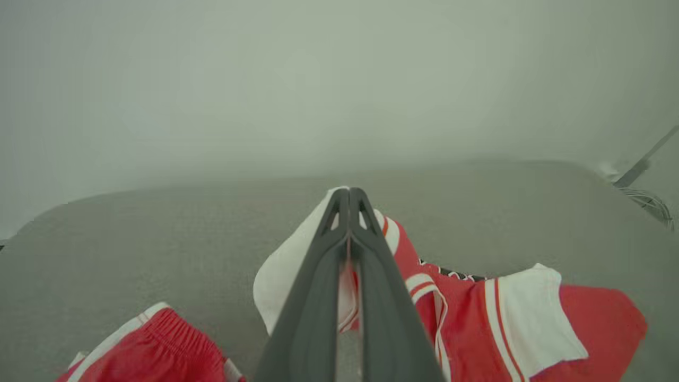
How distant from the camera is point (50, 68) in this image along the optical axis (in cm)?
28.1

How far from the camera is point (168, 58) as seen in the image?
1.086 feet

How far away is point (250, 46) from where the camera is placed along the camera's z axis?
36.1 centimetres
